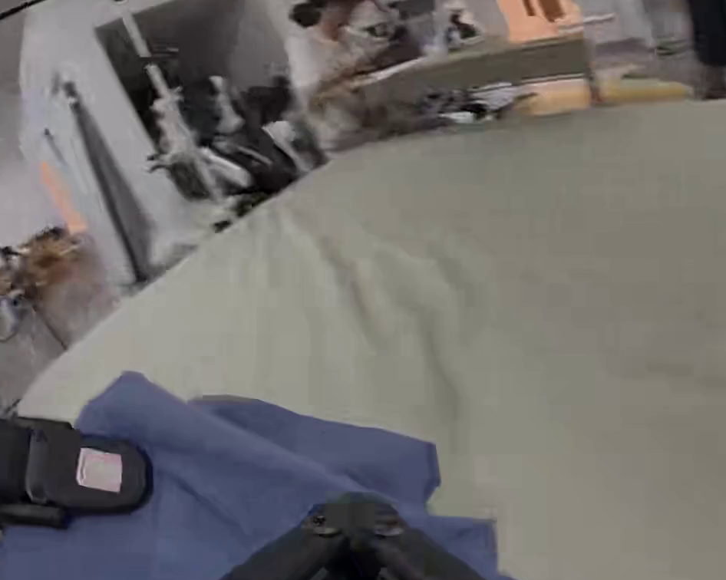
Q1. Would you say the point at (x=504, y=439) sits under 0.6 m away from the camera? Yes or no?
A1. yes

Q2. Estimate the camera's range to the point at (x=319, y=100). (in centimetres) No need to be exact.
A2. 150 cm

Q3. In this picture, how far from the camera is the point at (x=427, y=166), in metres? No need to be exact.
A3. 0.80 m

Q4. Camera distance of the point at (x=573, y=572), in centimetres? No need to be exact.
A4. 16 cm

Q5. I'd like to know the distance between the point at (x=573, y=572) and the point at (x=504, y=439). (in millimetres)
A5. 92 mm

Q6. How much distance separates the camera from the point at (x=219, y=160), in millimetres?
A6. 2814 mm

